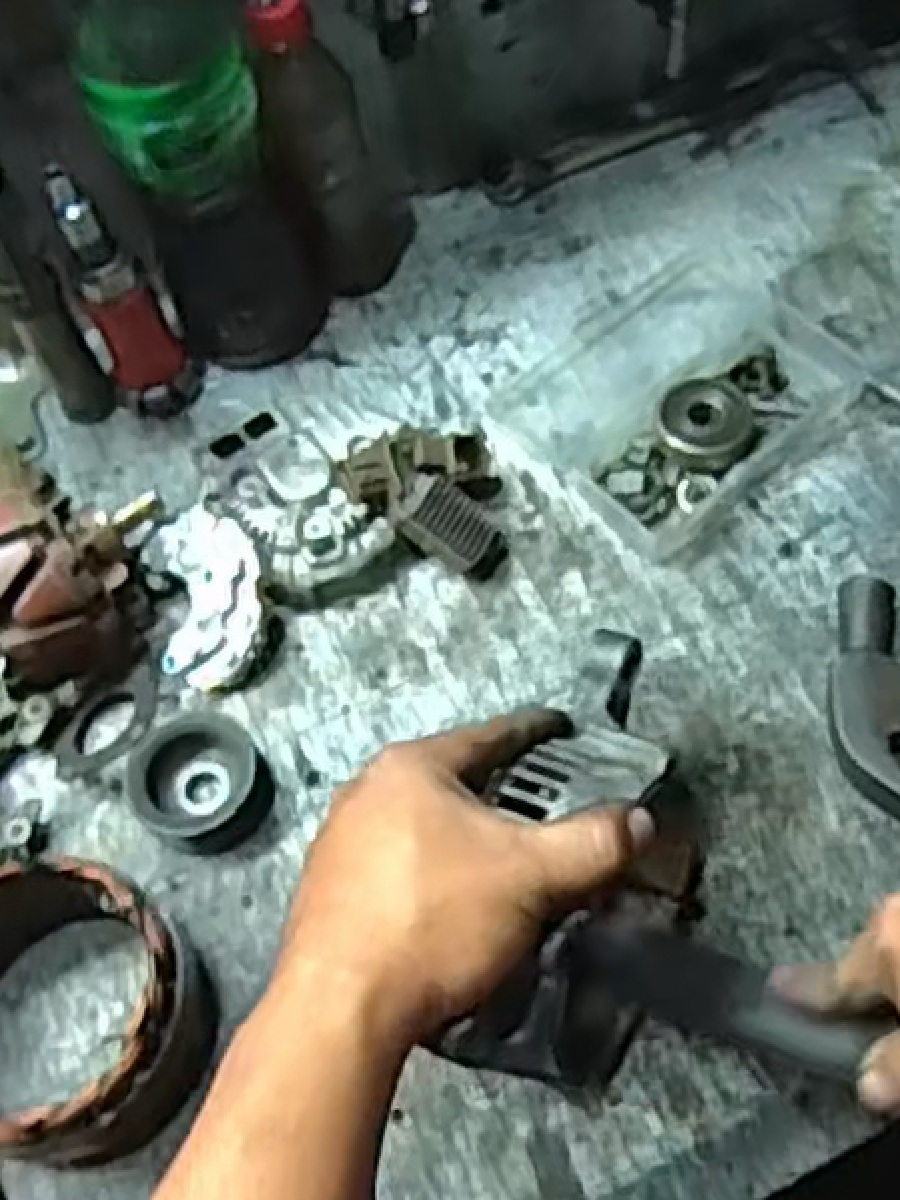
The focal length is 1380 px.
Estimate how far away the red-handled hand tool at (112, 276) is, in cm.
72.8
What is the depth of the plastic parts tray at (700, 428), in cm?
75.2
